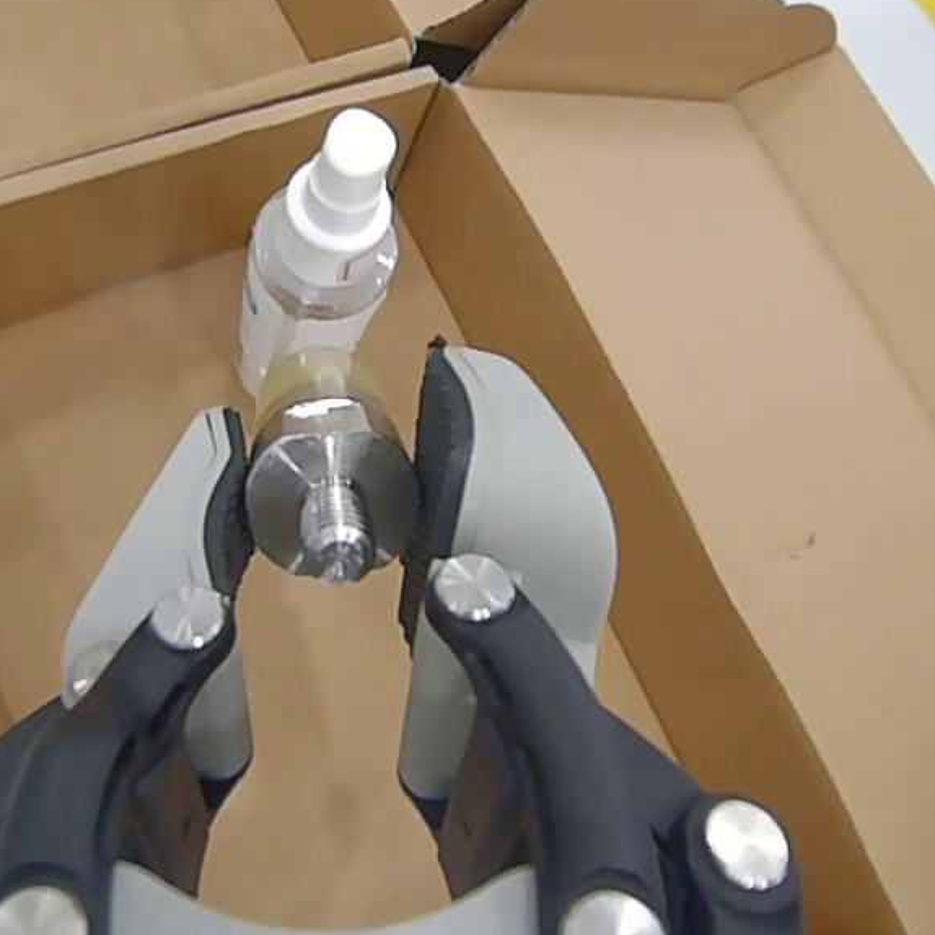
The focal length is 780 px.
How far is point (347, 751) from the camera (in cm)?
26.3
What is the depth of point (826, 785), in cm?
22.5
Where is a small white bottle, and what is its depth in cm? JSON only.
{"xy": [324, 245], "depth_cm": 18.8}
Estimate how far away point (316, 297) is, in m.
0.205
